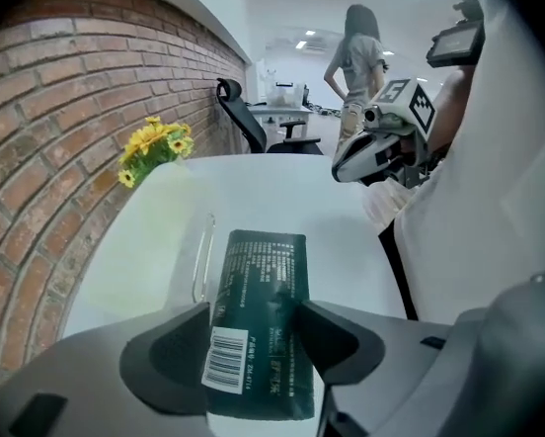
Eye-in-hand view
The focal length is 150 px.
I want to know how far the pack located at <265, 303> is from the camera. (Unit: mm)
89 millimeters
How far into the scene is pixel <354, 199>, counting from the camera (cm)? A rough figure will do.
33 centimeters
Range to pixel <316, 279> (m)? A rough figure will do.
0.20 meters
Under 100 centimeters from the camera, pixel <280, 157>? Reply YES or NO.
YES
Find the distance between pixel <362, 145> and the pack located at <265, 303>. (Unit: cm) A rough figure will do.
26 centimeters
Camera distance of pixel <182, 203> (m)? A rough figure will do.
0.16 meters
